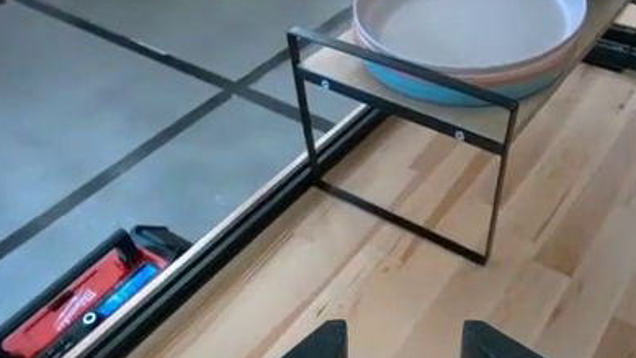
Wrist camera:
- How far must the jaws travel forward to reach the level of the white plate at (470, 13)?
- Around 39.5 centimetres
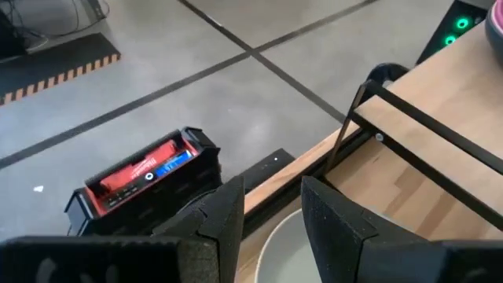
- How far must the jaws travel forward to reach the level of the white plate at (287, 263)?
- Around 12.9 centimetres
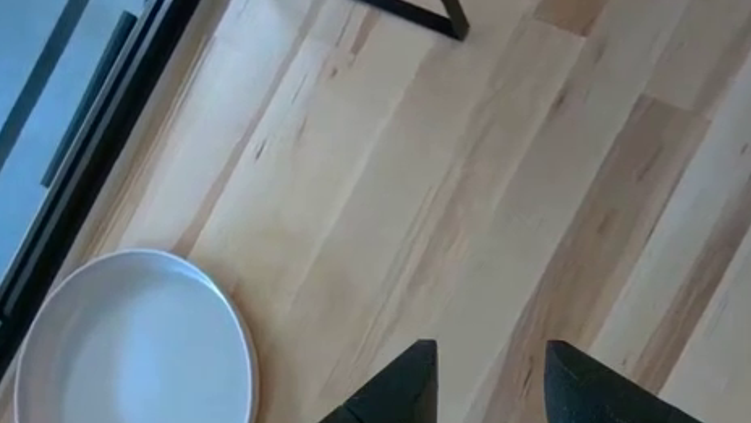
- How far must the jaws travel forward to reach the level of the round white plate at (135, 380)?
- Around 21.9 centimetres
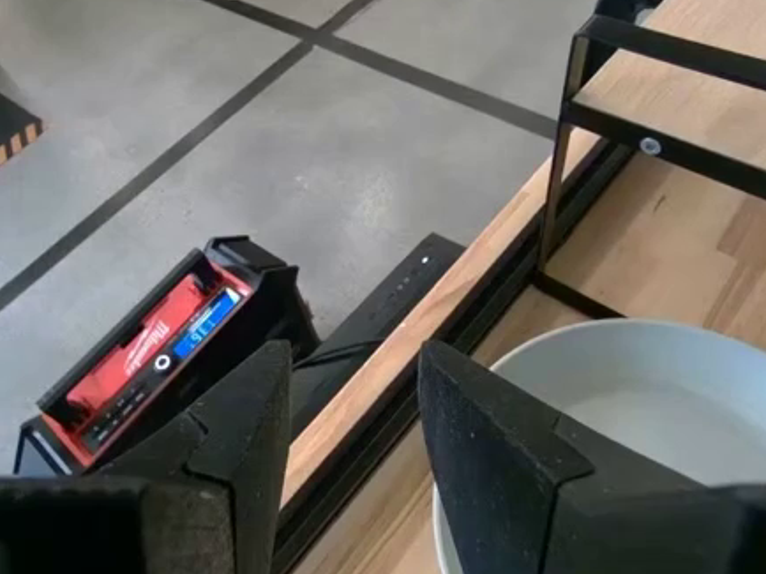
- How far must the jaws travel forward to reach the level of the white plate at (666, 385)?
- Around 15.8 centimetres
